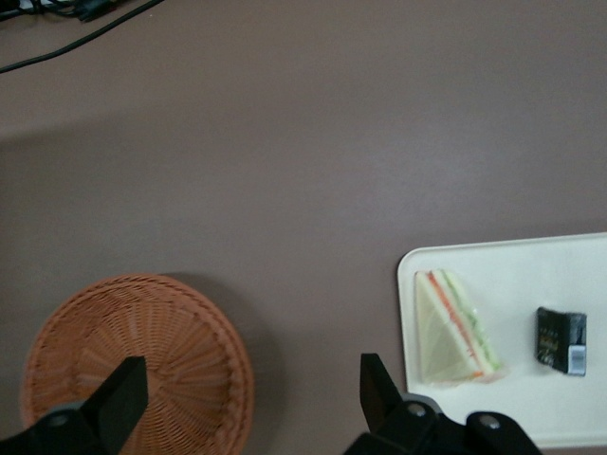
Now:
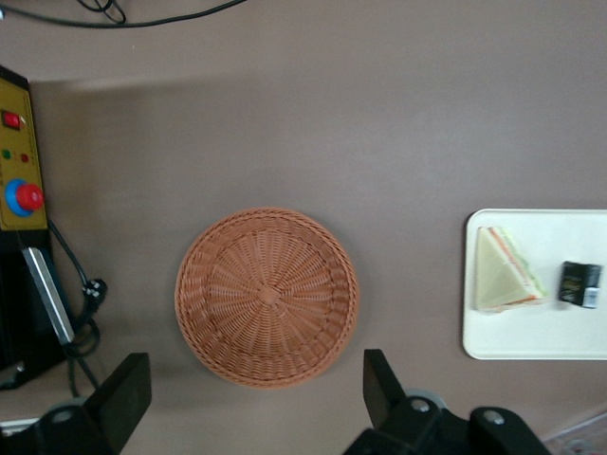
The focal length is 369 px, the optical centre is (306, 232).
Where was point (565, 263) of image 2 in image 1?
[539, 311]
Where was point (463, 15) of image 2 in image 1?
[363, 14]
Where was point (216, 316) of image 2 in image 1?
hidden
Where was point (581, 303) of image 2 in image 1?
[566, 368]
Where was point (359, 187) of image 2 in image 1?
[256, 235]
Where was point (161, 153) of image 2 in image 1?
[18, 217]
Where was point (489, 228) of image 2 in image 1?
[428, 273]
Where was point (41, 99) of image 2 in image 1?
out of view
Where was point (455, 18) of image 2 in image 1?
[354, 18]
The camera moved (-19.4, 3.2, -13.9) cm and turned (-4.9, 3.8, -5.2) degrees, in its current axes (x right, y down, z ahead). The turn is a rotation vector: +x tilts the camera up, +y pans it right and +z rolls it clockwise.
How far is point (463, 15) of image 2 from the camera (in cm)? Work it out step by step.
In image 1: (363, 14)
Lens distortion: small
Corrected for the turn = (363, 14) rotated by (4.9, -3.8, 5.2) degrees = (362, -23)
Shift in x = 362 - 463 = -101 px
Pixels from centre = 362 - 306 = 56 px
Depth = (focal length * move right - pixels from centre * move ahead) / shift = (369 * (-19.4) - 56 * (-13.9)) / (-101) = (-7158.6 - (-778.4)) / (-101) = -6380.2 / (-101) = 63.2 cm
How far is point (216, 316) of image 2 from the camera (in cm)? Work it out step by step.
In image 1: hidden, so can't triangulate
Estimated depth ≈ 62.8 cm
